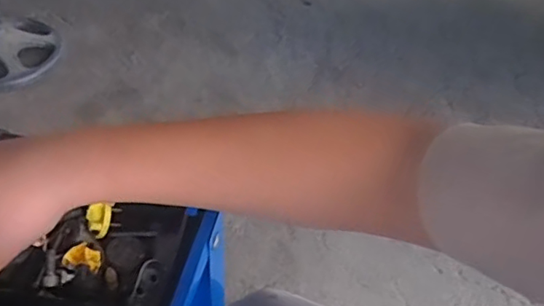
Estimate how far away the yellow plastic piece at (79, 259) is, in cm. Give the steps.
Edge pixels: (62, 258), (103, 258)
Real size ~ 3.1 cm
Size in the image = 103 - 62 = 41 px
Focal length ~ 560 px
Depth = focal length * real size / size in the image = 560 * 3.1 / 41 = 42.3 cm
